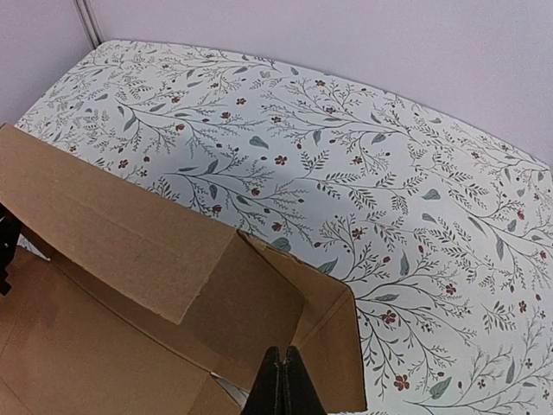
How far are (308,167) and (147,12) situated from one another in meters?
0.528

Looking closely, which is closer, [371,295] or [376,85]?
[371,295]

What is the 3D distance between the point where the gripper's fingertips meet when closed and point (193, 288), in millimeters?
49

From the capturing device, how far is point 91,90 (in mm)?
502

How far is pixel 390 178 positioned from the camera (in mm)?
386

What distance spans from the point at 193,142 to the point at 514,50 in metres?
0.520

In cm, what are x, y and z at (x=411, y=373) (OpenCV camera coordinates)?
(14.4, 18.0, 26.0)

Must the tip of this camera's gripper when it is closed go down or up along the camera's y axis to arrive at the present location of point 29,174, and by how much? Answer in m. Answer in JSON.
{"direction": "up", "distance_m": 0.073}

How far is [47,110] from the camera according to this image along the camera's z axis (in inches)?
18.91

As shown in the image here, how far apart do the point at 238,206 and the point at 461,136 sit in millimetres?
396

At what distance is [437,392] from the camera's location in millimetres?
245

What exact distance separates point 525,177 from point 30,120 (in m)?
0.996

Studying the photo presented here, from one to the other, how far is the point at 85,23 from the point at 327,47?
2.130 feet

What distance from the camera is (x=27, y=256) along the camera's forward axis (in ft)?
1.012

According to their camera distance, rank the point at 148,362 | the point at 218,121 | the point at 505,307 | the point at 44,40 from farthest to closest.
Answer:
the point at 44,40
the point at 218,121
the point at 505,307
the point at 148,362

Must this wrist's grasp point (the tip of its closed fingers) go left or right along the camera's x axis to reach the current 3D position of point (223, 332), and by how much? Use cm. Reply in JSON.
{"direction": "left", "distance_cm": 2.7}

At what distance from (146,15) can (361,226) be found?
64.0 centimetres

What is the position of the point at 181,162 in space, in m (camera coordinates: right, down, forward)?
(-0.135, -0.060, 0.397)

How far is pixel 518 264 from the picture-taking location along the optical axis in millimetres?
318

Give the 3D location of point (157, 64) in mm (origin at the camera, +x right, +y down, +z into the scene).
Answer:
(-252, -296, 535)

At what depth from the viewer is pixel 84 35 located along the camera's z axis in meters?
0.590

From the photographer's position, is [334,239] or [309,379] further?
[334,239]

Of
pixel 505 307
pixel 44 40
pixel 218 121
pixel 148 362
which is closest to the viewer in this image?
pixel 148 362

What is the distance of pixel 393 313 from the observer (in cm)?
29.5

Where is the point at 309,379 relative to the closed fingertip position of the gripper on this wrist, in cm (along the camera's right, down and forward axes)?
(0.7, -0.5, -2.3)

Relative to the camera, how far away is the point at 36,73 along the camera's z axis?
0.506 m
